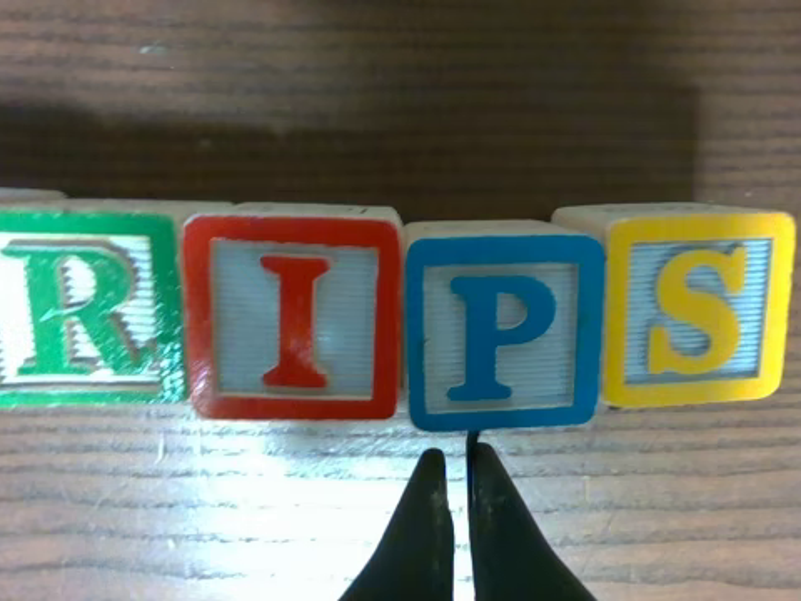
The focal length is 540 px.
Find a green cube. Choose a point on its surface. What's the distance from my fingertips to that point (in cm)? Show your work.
Where the fingertips would meet: at (444, 496), depth ≈ 9.5 cm
Green cube: at (62, 276), depth ≈ 7.3 cm
Forward = object depth − fingertip depth = 7.3 − 9.5 = -2.2 cm
Right of the fingertips ≈ -5.2 cm
Down from the fingertips ≈ -3.8 cm
Distance = √(forward² + right² + down²) = √((-2.2)² + (-5.2)² + (-3.8)²) = 6.8 cm
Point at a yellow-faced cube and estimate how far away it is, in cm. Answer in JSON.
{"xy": [696, 256], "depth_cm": 8.1}
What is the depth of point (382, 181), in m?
0.104
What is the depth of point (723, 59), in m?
0.105
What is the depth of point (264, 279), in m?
0.075
